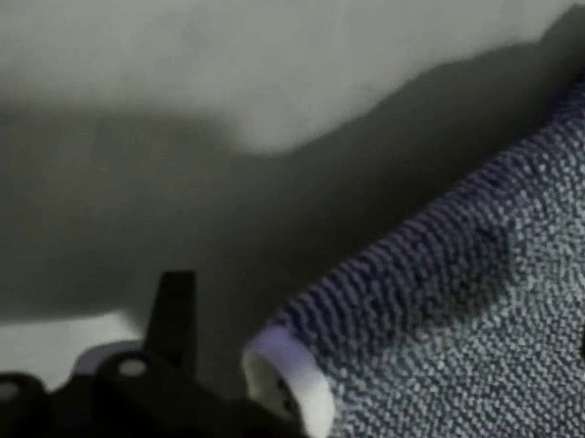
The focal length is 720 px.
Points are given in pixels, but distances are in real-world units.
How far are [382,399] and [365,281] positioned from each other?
0.028 metres

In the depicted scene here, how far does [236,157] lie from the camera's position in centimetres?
19.1

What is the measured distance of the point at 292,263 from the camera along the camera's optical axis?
0.671ft

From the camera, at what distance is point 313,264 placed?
0.209 m

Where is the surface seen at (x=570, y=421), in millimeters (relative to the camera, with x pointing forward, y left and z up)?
(214, -81, -59)

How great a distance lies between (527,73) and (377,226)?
7.7 cm

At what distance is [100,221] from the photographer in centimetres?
17.4

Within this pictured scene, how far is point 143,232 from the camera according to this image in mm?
180

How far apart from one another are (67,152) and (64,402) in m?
0.073

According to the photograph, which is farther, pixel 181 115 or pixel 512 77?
pixel 512 77

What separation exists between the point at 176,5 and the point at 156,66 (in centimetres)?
1.6

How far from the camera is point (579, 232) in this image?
208 mm

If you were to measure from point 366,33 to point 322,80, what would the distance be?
0.80 inches

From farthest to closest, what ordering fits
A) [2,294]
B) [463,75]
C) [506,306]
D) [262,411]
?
[463,75], [506,306], [2,294], [262,411]

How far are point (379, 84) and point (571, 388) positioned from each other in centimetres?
10.4

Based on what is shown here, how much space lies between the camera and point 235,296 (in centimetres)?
19.6

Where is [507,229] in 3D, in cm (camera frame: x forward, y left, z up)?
(19.2, -5.6, -0.3)

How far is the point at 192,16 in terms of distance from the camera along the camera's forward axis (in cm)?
17.9

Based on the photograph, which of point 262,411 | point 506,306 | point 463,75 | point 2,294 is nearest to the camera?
point 262,411

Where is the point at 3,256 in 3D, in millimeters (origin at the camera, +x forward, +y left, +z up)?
(163, 66, -9)

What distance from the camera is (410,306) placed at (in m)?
0.176

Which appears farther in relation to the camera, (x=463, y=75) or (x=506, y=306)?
(x=463, y=75)

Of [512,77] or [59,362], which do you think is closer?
[59,362]
